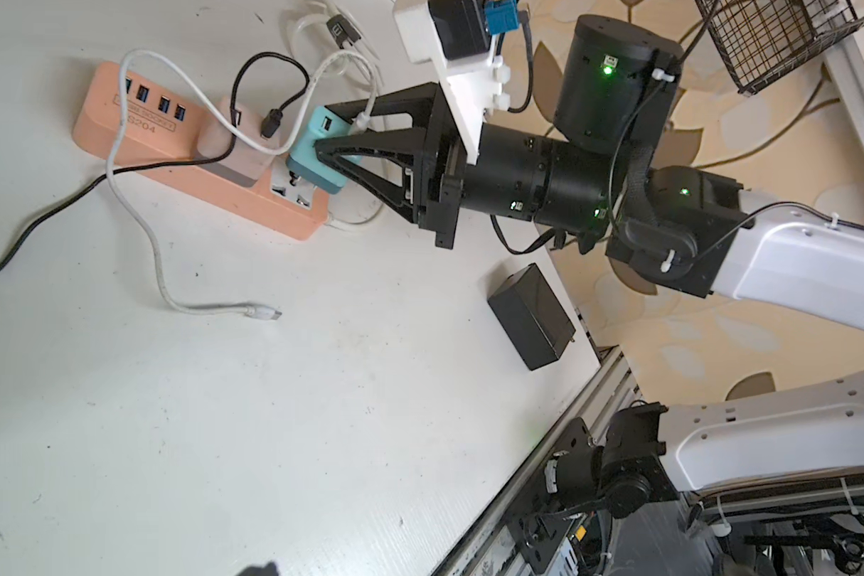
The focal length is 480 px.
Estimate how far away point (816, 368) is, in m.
0.661
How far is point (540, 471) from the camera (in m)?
0.528
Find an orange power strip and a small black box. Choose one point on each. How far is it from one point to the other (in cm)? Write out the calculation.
Orange power strip: at (165, 123), depth ≈ 31.6 cm
Small black box: at (530, 313), depth ≈ 54.9 cm
Difference across the image ≈ 28.3 cm
Depth difference = 54.9 - 31.6 = 23.3 cm
Straight-line distance = √(difference across the image² + depth difference²) = √(28.3² + 23.3²) = 36.7 cm
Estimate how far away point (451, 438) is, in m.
0.457
